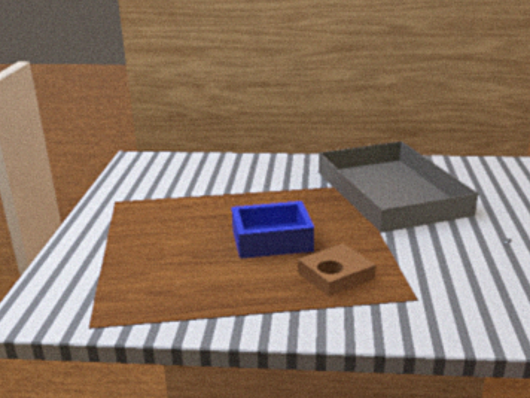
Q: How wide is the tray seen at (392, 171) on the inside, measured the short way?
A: 16.2 centimeters
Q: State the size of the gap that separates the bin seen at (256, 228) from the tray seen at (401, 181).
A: 10.2 centimeters
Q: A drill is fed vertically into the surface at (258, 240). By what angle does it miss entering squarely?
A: 89 deg
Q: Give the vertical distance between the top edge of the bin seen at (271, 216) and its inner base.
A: 3.1 centimeters
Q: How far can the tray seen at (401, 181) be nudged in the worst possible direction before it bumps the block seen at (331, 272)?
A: 9.6 centimeters
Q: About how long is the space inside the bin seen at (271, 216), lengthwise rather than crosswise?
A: 8.9 centimeters
